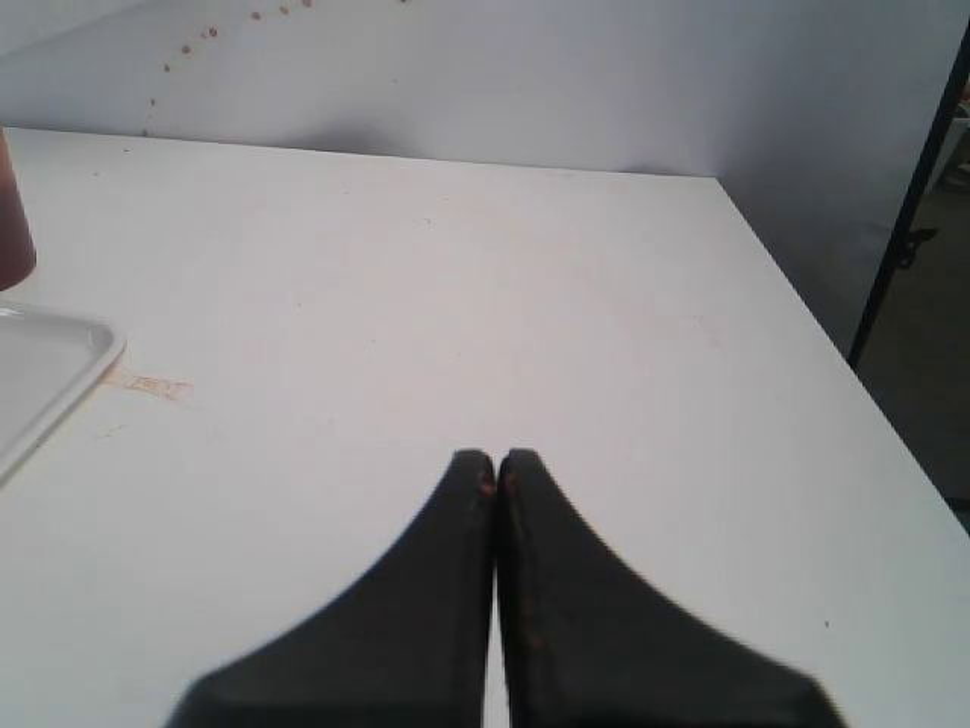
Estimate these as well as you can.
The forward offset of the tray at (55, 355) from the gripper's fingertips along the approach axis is 28 cm.
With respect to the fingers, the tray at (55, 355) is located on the left.
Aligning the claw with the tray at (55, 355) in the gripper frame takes 23 cm left and 8 cm down.
